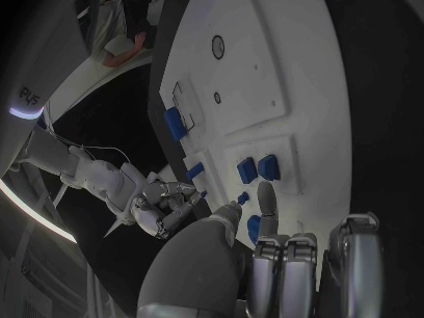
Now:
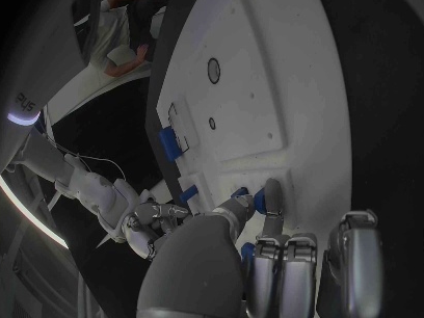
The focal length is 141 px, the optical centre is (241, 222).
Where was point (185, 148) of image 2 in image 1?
[190, 125]
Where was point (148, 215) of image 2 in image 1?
[156, 194]
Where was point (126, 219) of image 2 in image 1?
[134, 200]
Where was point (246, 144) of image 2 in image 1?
[251, 114]
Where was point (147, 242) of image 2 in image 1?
[155, 220]
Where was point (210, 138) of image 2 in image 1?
[215, 113]
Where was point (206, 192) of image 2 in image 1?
[212, 168]
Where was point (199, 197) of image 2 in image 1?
[204, 174]
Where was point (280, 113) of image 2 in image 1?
[282, 82]
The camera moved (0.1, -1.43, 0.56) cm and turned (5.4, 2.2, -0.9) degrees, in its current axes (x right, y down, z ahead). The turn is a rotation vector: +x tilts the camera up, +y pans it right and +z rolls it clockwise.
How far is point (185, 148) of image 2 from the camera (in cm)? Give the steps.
Same point in image 1: (190, 125)
Lens distortion: too large to triangulate
Depth ≈ 21.0 cm
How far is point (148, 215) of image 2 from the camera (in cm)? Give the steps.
Same point in image 1: (156, 194)
Lens distortion: too large to triangulate
Depth ≈ 26.6 cm
